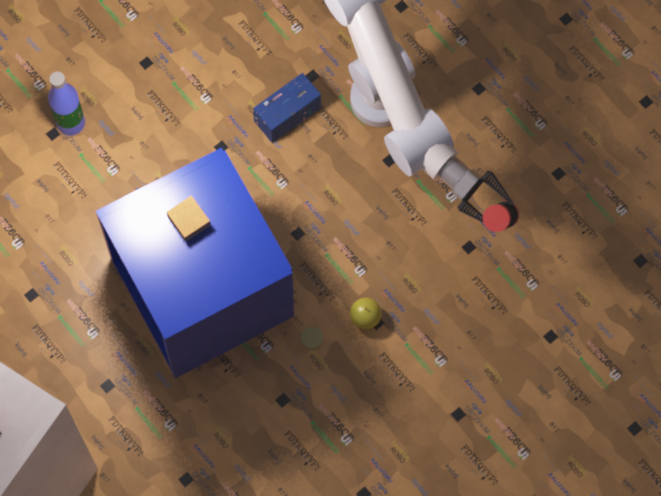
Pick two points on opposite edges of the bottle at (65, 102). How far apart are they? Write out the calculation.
True size ≈ 6.0 cm
Edges: (50, 107), (79, 99)
Apparent size = √((79 − 50)² + (107 − 99)²) = 30 px
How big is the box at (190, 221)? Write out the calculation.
True size ≈ 6.9 cm
Edges: (178, 204), (198, 233)
Apparent size = √((198 − 178)² + (233 − 204)²) = 35 px
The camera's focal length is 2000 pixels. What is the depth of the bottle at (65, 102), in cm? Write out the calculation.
Depth = focal length × true size / apparent size = 2000 × 6.0 / 30 = 400.0 cm
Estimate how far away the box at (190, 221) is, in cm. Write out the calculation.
Depth = focal length × true size / apparent size = 2000 × 6.9 / 35 = 394.3 cm
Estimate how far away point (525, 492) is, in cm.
394.0
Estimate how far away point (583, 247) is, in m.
4.098
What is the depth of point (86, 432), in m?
3.971
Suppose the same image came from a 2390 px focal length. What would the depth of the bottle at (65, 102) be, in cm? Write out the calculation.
Depth = focal length × true size / apparent size = 2390 × 6.0 / 30 = 478.0 cm
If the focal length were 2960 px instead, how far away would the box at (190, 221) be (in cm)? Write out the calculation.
Depth = focal length × true size / apparent size = 2960 × 6.9 / 35 = 583.5 cm
